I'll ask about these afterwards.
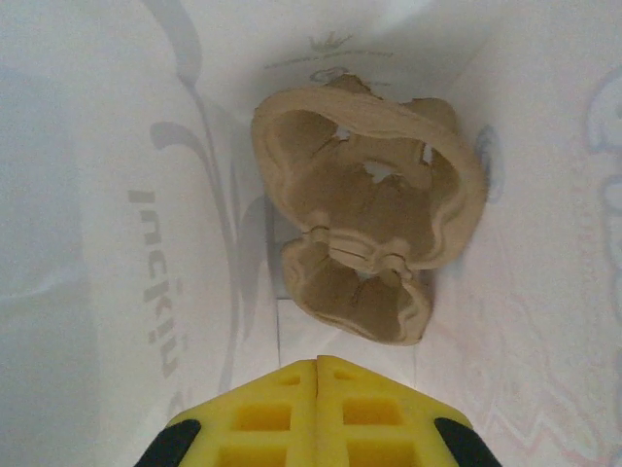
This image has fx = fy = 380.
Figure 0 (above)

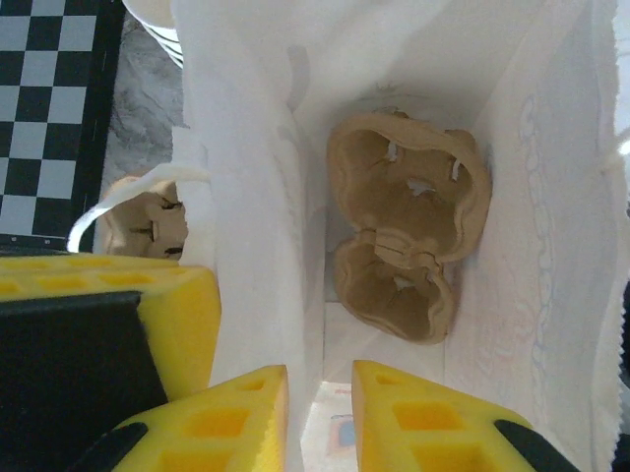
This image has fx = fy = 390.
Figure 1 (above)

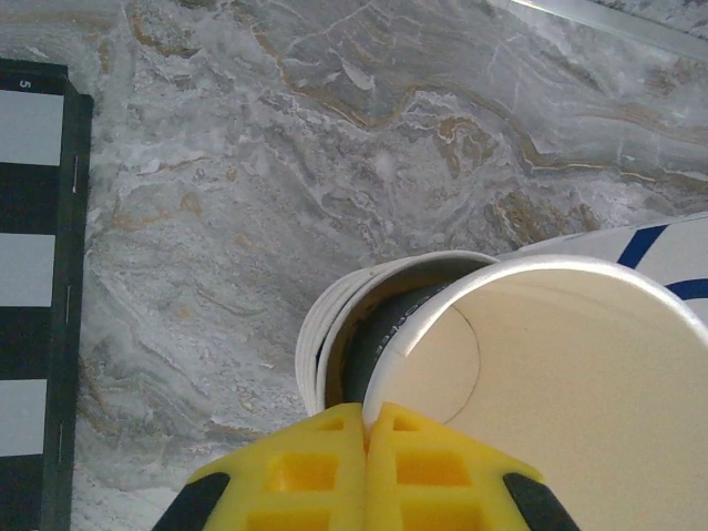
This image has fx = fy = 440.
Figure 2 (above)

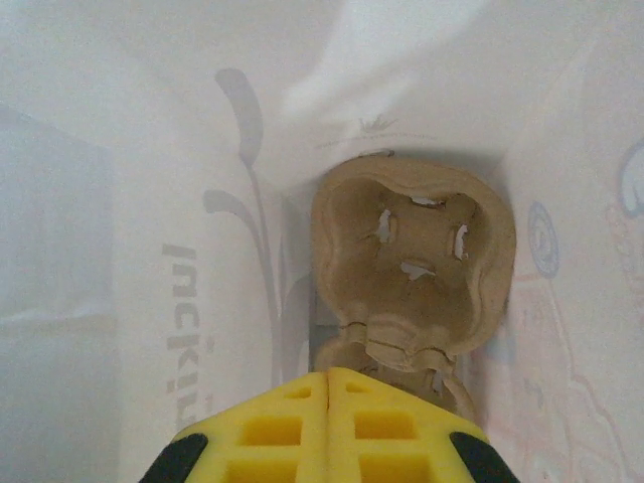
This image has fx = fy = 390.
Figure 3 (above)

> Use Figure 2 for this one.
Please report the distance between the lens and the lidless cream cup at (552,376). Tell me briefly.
13.4 centimetres, roughly.
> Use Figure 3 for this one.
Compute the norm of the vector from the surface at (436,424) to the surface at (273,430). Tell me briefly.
approx 2.9 centimetres
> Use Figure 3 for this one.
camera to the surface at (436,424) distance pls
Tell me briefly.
6.6 centimetres or so.
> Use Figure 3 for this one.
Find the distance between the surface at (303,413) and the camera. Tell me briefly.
The camera is 7.0 centimetres from the surface at (303,413).
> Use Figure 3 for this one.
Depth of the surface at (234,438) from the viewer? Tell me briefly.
About 6.3 centimetres.
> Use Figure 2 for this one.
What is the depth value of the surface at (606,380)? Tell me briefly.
Roughly 11.7 centimetres.
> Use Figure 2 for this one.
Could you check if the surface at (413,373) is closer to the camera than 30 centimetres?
yep
